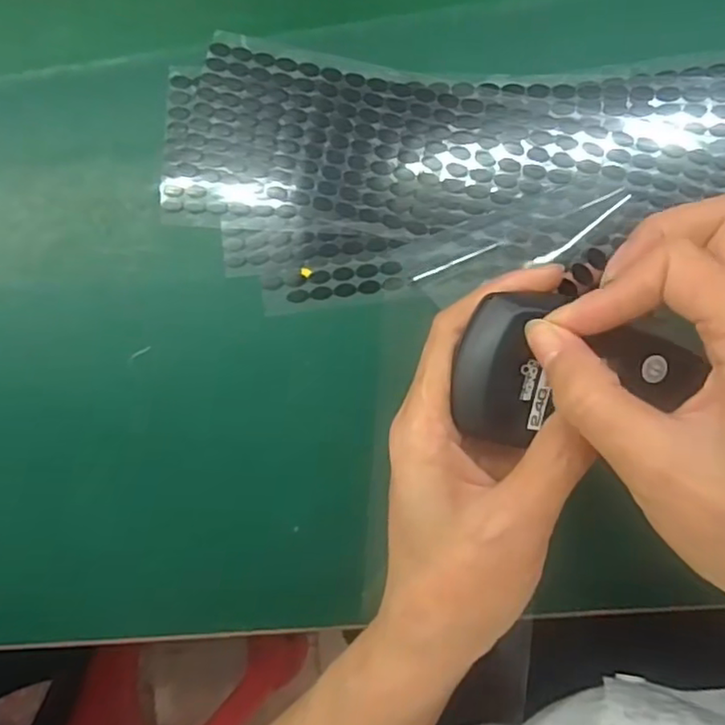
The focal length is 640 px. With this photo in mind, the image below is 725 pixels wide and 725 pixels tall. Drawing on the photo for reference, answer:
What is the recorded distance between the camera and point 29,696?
620mm

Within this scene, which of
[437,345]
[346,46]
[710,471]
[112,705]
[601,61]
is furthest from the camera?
[112,705]

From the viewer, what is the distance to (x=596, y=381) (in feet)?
0.62

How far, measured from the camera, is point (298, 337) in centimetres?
32.9

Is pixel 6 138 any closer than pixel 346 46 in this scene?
No

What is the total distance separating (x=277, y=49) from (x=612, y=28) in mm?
166

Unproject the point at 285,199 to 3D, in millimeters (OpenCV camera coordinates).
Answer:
(-37, -82, 322)

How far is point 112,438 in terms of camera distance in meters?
0.36

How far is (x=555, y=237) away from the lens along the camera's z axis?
0.954 ft

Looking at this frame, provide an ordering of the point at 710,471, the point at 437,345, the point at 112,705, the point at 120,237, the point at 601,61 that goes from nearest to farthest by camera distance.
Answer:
the point at 710,471, the point at 437,345, the point at 601,61, the point at 120,237, the point at 112,705

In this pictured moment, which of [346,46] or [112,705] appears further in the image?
[112,705]

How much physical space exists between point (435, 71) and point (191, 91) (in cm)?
12.6

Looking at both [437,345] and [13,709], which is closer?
[437,345]

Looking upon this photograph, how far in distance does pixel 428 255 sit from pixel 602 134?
101 mm

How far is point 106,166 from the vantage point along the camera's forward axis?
0.34 meters

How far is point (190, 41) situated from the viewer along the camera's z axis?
33.0 centimetres

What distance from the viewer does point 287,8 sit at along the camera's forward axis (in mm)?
322

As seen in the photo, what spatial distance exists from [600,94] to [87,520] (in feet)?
1.10

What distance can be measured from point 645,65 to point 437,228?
12.5cm

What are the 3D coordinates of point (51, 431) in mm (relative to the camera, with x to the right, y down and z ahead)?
(-159, 33, 367)

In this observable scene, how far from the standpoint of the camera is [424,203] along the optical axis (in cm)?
30.6

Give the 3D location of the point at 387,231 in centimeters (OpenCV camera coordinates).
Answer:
(1.3, -6.5, 31.4)

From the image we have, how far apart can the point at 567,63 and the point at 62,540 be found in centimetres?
35.5
